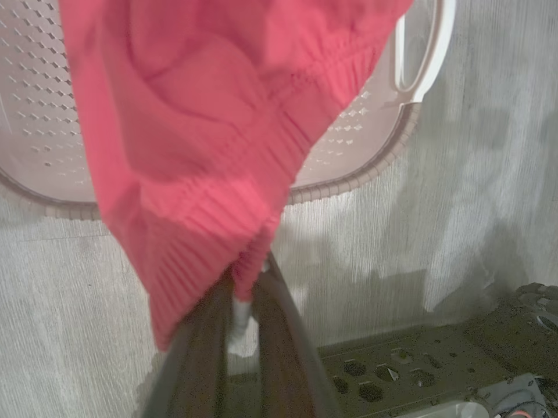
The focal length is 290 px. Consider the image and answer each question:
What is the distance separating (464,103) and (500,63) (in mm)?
83

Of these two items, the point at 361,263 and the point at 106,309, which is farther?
the point at 361,263

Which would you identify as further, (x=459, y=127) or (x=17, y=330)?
(x=459, y=127)

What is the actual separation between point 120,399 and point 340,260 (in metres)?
0.38

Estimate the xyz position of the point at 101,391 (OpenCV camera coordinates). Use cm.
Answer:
(-25.1, 26.0, 36.3)

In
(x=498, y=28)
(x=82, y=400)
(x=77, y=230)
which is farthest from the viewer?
(x=498, y=28)

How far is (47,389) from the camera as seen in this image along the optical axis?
340 mm

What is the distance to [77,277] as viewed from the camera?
32.4cm

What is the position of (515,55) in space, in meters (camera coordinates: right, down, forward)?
(0.345, -0.224, 0.436)

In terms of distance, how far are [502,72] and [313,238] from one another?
365 mm

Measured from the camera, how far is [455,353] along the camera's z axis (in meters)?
0.37

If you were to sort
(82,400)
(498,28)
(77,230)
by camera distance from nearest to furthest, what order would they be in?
(77,230) → (82,400) → (498,28)

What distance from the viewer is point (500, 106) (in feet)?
1.46

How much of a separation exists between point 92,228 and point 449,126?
1.625 feet

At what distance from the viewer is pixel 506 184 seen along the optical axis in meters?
0.48

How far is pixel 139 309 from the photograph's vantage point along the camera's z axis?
35.7 cm

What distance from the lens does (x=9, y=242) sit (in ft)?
0.96

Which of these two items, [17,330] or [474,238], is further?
[474,238]

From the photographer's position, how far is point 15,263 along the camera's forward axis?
300mm

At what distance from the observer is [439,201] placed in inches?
17.61

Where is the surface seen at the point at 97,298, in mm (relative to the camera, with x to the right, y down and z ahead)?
(-232, 115, 337)

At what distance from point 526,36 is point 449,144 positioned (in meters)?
0.20

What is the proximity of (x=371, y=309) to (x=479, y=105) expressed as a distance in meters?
0.34
